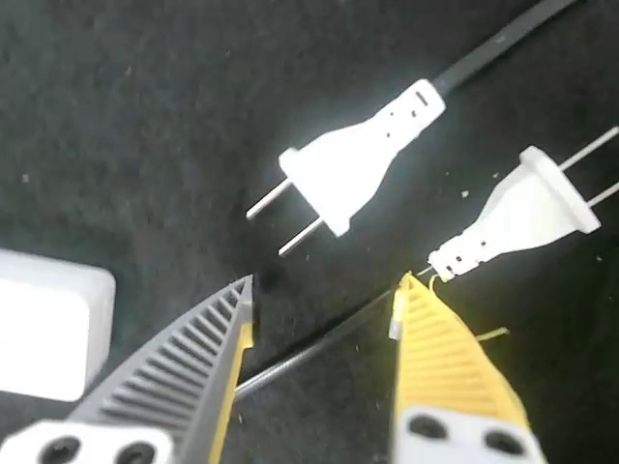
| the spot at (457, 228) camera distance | 10.8cm |
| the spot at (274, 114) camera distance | 10.0cm |
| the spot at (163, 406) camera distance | 8.1cm |
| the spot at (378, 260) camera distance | 11.1cm |
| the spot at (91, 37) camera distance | 9.6cm |
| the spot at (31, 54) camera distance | 9.7cm |
